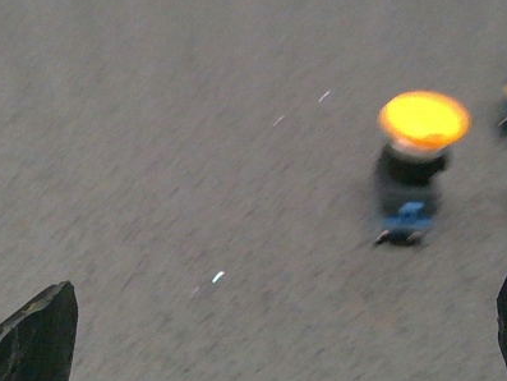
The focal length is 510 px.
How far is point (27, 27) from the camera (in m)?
0.552
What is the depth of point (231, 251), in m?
0.288
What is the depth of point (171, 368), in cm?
23.3
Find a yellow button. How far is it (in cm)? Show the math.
Location: (429, 120)
Opposite edges: (384, 107), (466, 131)
Apparent size = sqrt((466 - 384)**2 + (131 - 107)**2) = 85 px
Actual size ~ 4.0 cm
Depth = focal length * actual size / apparent size = 510 * 4.0 / 85 = 24.0 cm
